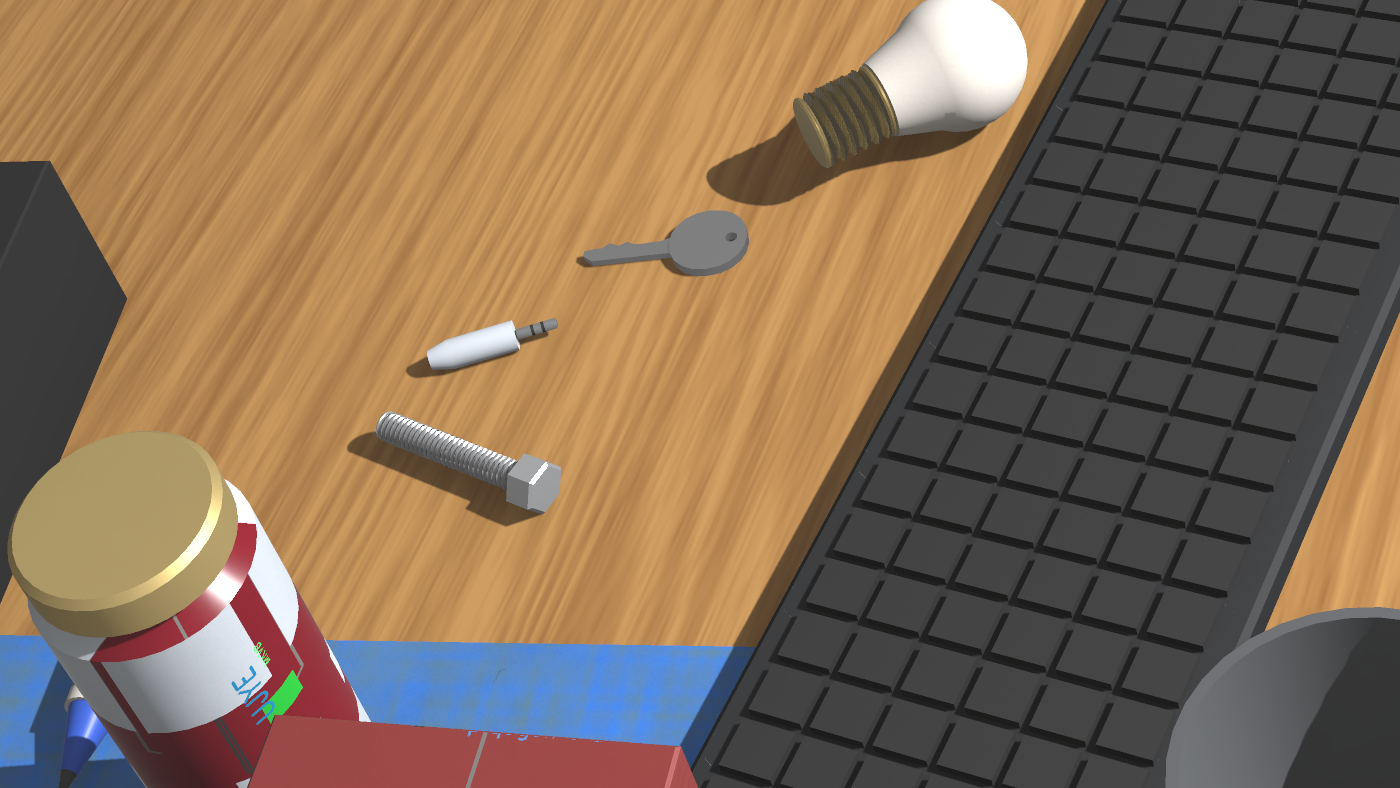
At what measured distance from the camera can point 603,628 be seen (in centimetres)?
82.0

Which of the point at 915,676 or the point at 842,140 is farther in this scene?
the point at 842,140

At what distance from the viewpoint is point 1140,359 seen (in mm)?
817

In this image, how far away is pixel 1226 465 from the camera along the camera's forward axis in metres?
0.785

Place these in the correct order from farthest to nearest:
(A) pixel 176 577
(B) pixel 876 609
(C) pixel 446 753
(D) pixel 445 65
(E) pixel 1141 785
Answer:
(D) pixel 445 65
(B) pixel 876 609
(E) pixel 1141 785
(A) pixel 176 577
(C) pixel 446 753

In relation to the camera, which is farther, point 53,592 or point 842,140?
point 842,140

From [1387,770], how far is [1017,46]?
11.71 inches

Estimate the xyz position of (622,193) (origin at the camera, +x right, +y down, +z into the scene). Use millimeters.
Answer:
(-26, -67, 938)

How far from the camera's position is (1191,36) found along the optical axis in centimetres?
89.9

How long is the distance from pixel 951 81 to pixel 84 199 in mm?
321

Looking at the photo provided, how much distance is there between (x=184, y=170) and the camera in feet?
3.267

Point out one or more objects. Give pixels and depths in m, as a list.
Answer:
- bolt [476, 461]: 0.859 m
- key [687, 245]: 0.910 m

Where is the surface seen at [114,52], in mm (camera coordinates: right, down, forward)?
(-220, -129, 1049)

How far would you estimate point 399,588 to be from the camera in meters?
0.847

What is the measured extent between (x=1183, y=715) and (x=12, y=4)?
617mm

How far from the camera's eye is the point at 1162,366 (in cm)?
81.3

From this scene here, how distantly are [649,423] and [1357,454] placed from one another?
0.216 meters

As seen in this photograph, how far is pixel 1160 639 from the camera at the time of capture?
75.5 centimetres
